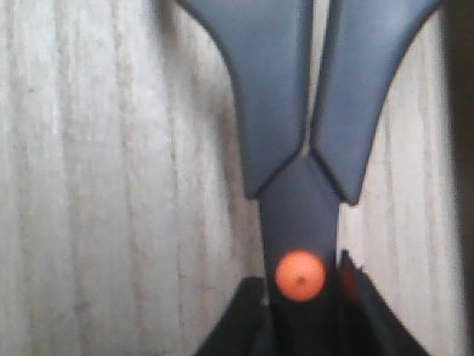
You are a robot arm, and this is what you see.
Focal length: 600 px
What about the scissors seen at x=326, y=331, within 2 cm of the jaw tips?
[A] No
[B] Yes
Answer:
[B]
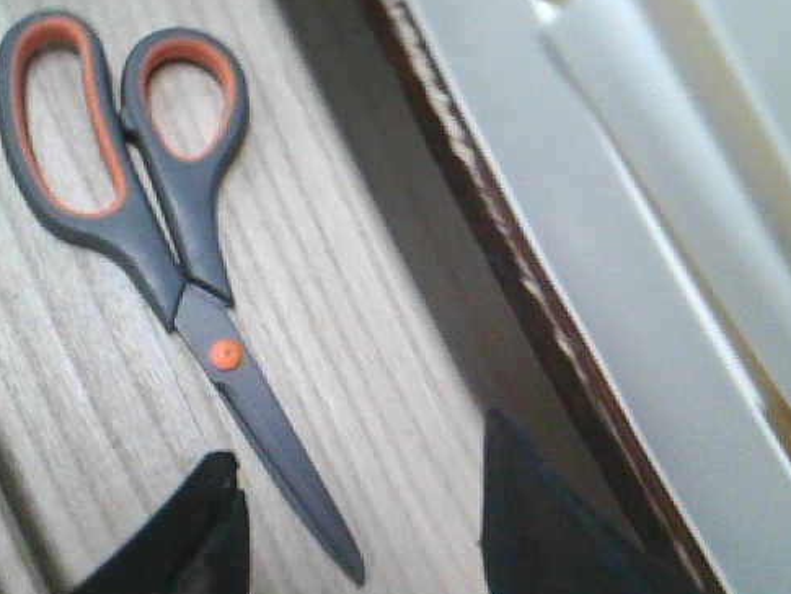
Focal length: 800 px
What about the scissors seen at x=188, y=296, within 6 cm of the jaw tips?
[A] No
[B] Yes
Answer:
[A]
